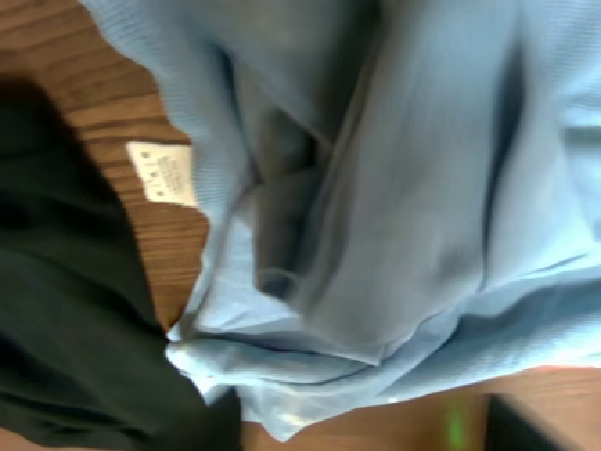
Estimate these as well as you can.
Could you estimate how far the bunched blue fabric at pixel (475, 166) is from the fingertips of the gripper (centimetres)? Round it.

6 centimetres away.

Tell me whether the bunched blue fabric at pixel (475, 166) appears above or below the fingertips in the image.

The bunched blue fabric at pixel (475, 166) appears above the fingertips in the image.

